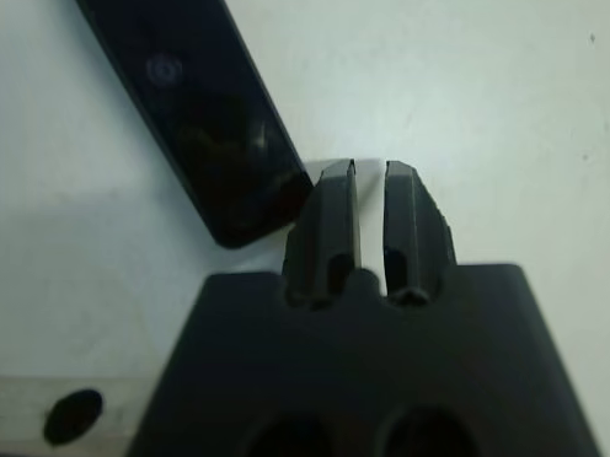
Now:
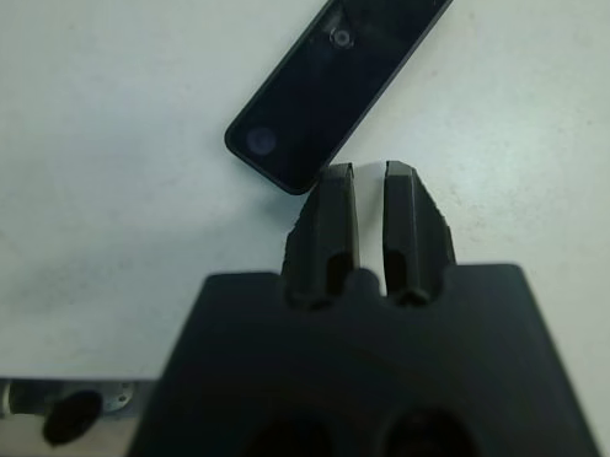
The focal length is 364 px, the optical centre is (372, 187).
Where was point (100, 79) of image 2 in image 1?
out of view
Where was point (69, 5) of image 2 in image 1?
out of view
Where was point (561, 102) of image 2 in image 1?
[311, 22]
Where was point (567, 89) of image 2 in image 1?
[320, 6]
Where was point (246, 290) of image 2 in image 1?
on the gripper
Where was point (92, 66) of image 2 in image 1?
out of view
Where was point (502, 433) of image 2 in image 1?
on the gripper
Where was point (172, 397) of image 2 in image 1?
on the gripper
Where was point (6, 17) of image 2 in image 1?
out of view
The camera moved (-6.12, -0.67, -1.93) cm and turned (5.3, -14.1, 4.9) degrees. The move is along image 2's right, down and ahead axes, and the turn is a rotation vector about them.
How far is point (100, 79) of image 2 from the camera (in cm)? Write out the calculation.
Match in image 1: out of view, so can't triangulate
Depth by eye ≈ 10.7 cm
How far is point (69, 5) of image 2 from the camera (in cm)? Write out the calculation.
Match in image 1: out of view, so can't triangulate
Depth by eye ≈ 10.5 cm
